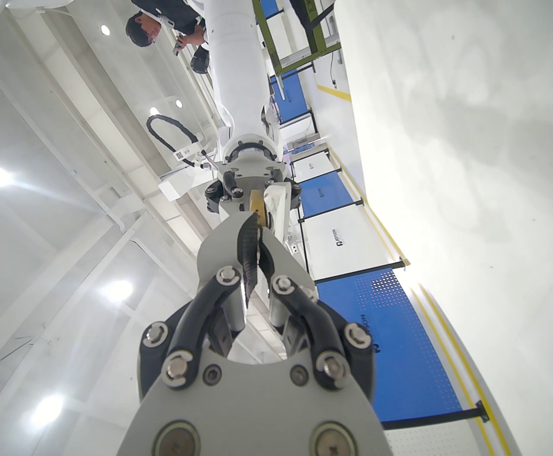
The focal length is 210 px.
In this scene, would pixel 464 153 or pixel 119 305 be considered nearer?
pixel 464 153

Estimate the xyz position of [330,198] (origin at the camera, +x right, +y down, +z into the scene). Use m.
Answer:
(1.293, -0.585, 3.842)

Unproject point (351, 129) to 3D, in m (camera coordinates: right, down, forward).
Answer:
(1.303, -1.461, 2.946)

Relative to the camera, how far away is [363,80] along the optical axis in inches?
17.93

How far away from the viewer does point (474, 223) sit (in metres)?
0.247

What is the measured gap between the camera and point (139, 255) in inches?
126.89

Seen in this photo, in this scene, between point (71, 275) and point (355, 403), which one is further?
point (71, 275)

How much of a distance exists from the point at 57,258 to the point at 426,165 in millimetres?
3316

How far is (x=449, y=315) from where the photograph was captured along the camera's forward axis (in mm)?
367

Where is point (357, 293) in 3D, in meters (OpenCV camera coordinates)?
(1.089, 0.722, 2.312)

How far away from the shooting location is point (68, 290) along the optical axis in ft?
7.508

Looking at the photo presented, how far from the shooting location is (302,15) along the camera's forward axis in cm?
126.9

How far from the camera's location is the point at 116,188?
329.6 centimetres

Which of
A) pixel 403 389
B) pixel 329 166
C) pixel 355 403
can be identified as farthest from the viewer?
pixel 329 166

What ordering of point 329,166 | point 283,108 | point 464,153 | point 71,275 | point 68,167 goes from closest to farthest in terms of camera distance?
point 464,153
point 71,275
point 68,167
point 329,166
point 283,108

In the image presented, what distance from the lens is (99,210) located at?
2.890m

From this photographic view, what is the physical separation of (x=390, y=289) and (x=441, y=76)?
96.96 inches

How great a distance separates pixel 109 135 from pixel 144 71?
183.8 centimetres

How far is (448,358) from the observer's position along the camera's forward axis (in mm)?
1584

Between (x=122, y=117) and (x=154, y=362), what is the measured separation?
4.647 m

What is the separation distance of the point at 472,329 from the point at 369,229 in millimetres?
2969

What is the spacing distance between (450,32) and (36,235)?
3359mm

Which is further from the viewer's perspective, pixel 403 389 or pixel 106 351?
pixel 106 351
